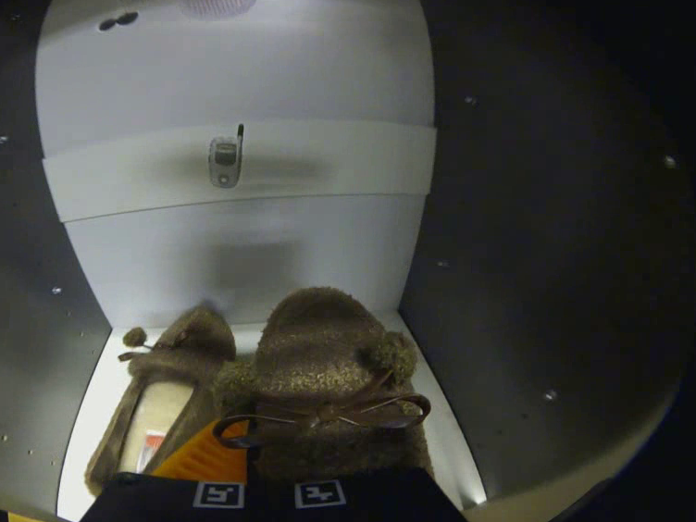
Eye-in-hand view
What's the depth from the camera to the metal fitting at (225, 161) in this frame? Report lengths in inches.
8.1 in
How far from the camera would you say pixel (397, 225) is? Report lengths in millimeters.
273 mm
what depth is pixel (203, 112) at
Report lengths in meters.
0.179 m
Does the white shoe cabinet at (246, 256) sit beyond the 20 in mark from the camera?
No
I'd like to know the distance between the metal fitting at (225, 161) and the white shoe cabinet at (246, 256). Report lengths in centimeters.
9.9 cm
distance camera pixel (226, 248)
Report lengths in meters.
0.248 m
